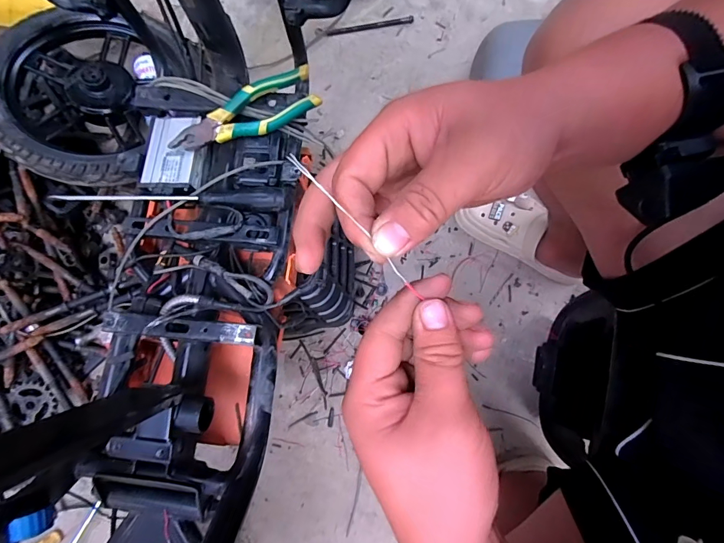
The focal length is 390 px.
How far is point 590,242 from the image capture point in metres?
0.406

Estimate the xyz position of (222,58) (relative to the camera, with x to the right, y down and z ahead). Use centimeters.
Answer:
(-17.7, -27.1, 49.3)

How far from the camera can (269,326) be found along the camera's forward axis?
0.480 m

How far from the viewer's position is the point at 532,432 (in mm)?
691

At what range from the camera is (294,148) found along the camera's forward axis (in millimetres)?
512

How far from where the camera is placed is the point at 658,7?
0.281 m

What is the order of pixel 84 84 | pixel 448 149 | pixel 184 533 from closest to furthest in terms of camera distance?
pixel 448 149, pixel 184 533, pixel 84 84

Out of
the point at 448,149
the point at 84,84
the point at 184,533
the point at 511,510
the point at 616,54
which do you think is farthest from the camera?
the point at 84,84

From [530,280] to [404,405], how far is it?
0.633 m

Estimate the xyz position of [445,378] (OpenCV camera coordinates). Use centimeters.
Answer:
(4.0, 5.1, 18.5)

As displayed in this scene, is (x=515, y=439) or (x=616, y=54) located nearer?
(x=616, y=54)

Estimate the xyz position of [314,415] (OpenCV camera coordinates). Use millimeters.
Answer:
(-88, 266, 717)

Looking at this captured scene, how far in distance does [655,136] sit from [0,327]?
0.984 m

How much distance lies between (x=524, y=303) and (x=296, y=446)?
502 millimetres

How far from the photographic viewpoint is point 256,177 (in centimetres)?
49.3

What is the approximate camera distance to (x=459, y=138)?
0.166m

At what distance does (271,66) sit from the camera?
849 mm

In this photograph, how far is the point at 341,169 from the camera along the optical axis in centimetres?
18.9

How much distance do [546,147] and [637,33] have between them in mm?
103

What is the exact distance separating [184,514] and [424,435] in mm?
389

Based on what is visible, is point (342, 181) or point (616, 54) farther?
point (616, 54)

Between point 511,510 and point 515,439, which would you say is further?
point 515,439

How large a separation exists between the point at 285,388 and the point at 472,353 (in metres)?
0.585
